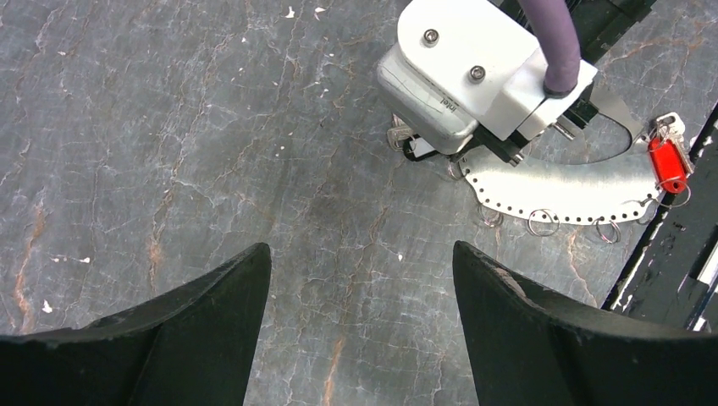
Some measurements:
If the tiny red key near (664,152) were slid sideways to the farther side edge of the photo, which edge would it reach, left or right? left
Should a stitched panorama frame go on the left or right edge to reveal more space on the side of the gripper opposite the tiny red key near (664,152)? left
